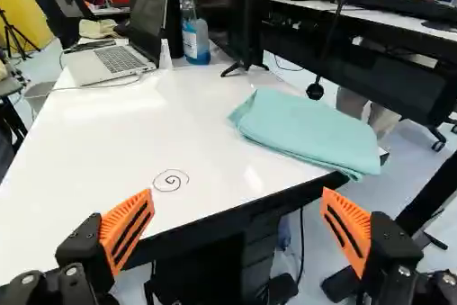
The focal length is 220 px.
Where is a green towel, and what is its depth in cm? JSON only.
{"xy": [308, 131], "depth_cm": 39.3}
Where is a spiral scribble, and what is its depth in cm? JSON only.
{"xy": [171, 182], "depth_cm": 31.9}
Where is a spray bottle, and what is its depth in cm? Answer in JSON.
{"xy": [195, 36], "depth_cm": 64.9}
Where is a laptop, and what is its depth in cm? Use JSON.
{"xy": [121, 50], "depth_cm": 76.5}
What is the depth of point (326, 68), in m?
0.626
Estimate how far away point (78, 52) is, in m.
0.752
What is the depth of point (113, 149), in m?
0.374
